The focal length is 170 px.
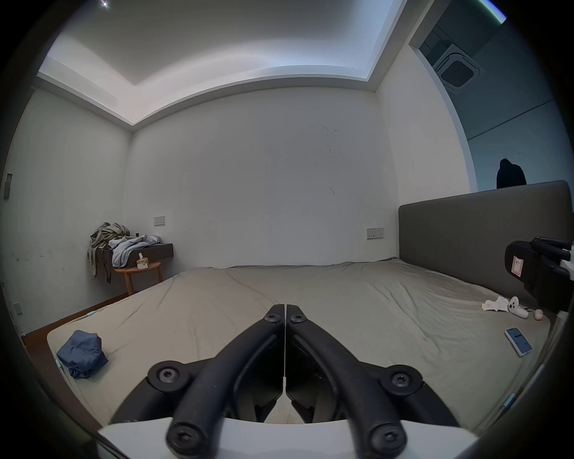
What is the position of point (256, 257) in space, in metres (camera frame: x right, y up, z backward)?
(-0.273, -0.245, -1.499)

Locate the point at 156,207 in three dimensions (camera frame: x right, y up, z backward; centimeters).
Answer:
(-145.3, 25.6, -152.4)

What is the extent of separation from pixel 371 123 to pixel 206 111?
1785 mm

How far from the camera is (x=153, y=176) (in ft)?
4.96

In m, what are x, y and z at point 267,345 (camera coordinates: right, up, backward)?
(-0.009, -0.052, -0.065)

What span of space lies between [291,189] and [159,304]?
129.6 centimetres

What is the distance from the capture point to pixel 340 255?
1.46m

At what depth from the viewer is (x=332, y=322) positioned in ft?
1.87

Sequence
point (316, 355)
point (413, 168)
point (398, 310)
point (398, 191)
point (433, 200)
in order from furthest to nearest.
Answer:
point (398, 191) > point (413, 168) > point (433, 200) > point (398, 310) > point (316, 355)

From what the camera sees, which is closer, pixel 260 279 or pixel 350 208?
pixel 260 279

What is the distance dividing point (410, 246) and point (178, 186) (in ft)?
7.46

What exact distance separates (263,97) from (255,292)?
1.83 metres

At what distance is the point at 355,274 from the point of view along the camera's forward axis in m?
1.11

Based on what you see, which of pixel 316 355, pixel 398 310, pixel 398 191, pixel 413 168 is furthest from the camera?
pixel 398 191

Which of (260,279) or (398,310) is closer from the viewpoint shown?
(398,310)

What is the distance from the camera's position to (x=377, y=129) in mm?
1388

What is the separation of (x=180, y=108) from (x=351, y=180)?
6.988ft

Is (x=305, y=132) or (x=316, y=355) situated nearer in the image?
(x=316, y=355)

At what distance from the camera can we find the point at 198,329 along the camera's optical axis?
523 mm

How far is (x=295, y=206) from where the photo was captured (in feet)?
4.80

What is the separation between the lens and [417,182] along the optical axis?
1098 mm

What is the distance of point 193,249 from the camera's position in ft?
5.00

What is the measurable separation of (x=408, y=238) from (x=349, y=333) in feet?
3.74
